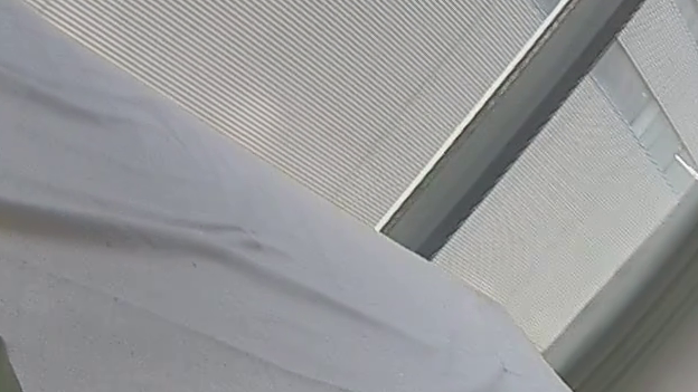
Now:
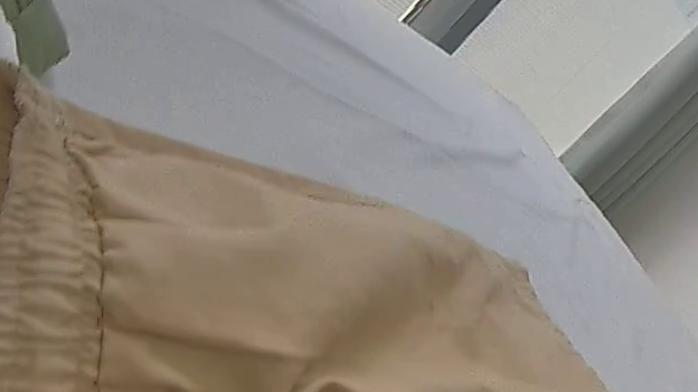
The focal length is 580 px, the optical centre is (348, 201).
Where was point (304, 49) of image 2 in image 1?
[281, 314]
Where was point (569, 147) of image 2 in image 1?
[556, 338]
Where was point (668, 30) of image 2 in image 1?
[650, 208]
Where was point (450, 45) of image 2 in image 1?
[433, 247]
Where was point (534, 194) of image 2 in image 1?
out of view
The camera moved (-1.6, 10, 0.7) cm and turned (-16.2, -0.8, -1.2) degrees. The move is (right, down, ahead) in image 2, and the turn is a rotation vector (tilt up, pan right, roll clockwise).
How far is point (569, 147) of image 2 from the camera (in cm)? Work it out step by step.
Match in image 1: (556, 338)
Lens distortion: too large to triangulate
Estimated depth ≈ 185.4 cm
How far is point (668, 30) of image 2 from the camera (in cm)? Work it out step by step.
Match in image 1: (650, 208)
Lens distortion: too large to triangulate
Estimated depth ≈ 168.2 cm
